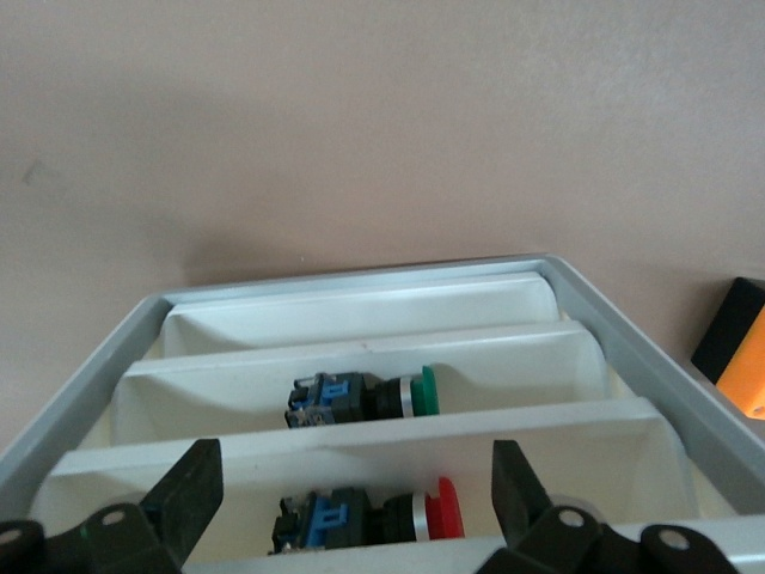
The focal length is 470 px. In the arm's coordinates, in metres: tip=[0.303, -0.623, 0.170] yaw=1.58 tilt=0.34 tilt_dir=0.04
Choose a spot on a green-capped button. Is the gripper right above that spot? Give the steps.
Green-capped button: at (363, 398)
Where the gripper would land: (357, 467)
Offset right in the image ≈ -0.001 m
Offset up in the image ≈ -0.025 m, after correcting for the viewing angle (in raw pixels, the point is above the landing spot)
Image right, in the arm's axes = (cos(yaw), sin(yaw)) = (cos(1.58), sin(1.58)) = (-0.009, 1.000)
Image up, in the arm's axes = (-sin(yaw), cos(yaw)) = (-1.000, -0.009)
Move = offset right × image right + offset up × image up = -0.001 × (-0.009, 1.000) + (-0.025) × (-1.000, -0.009) = (0.025, -0.001) m
Goal = tip + move = (0.303, -0.623) + (0.025, -0.001) = (0.328, -0.624) m
Distance to move = √(0.025² + (-0.001)²) = 0.025 m
Lined up (within 0.02 m)? 0.025 ≥ 0.02, so no
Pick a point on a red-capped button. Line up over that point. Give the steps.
Red-capped button: at (371, 517)
Where the gripper would land: (357, 467)
Offset right in the image ≈ 0.004 m
Offset up in the image ≈ -0.040 m
Image right, in the arm's axes = (cos(yaw), sin(yaw)) = (cos(1.58), sin(1.58)) = (-0.009, 1.000)
Image up, in the arm's axes = (-sin(yaw), cos(yaw)) = (-1.000, -0.009)
Move = offset right × image right + offset up × image up = 0.004 × (-0.009, 1.000) + (-0.040) × (-1.000, -0.009) = (0.040, 0.004) m
Goal = tip + move = (0.303, -0.623) + (0.040, 0.004) = (0.343, -0.619) m
Distance to move = √(0.040² + 0.004²) = 0.040 m
Already lined up (within 0.02 m)? 0.040 ≥ 0.02, so no
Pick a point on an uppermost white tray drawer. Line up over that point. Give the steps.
Uppermost white tray drawer: at (359, 313)
Where the gripper would land: (357, 467)
Offset right in the image ≈ -0.006 m
Offset up in the image ≈ -0.017 m, after correcting for the viewing angle (in raw pixels, the point is above the landing spot)
Image right, in the arm's axes = (cos(yaw), sin(yaw)) = (cos(1.58), sin(1.58)) = (-0.009, 1.000)
Image up, in the arm's axes = (-sin(yaw), cos(yaw)) = (-1.000, -0.009)
Move = offset right × image right + offset up × image up = -0.006 × (-0.009, 1.000) + (-0.017) × (-1.000, -0.009) = (0.017, -0.006) m
Goal = tip + move = (0.303, -0.623) + (0.017, -0.006) = (0.320, -0.629) m
Distance to move = √(0.017² + (-0.006)²) = 0.018 m
Already lined up (within 0.02 m)? 0.018 < 0.02, so yes
